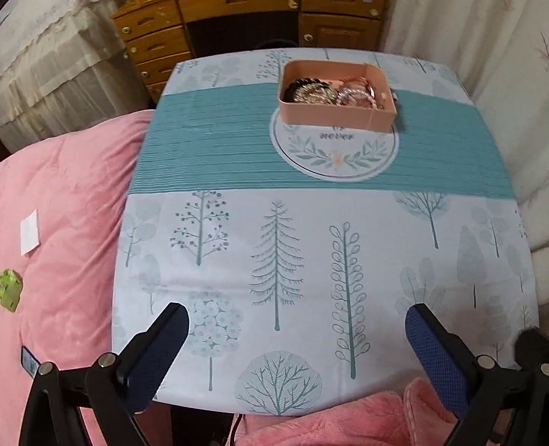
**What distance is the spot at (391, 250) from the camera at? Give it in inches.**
12 in.

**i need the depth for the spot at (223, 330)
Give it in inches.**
11 in.

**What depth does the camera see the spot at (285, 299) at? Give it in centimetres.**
29 cm.

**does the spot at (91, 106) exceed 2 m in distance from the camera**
No.

